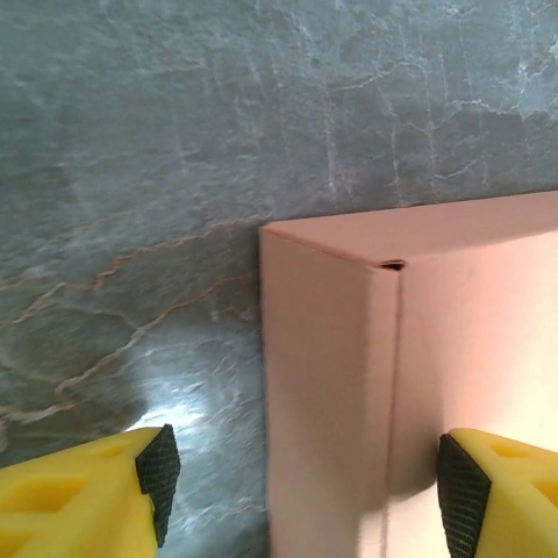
If the jaws kept going straight ahead, would they pass within 2 cm of the paper box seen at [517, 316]? Answer in JSON.

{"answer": false}

how far in front of the tool tip is the paper box, along the approach
Report lengths in centimeters. Answer in JSON.

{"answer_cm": 1.7}

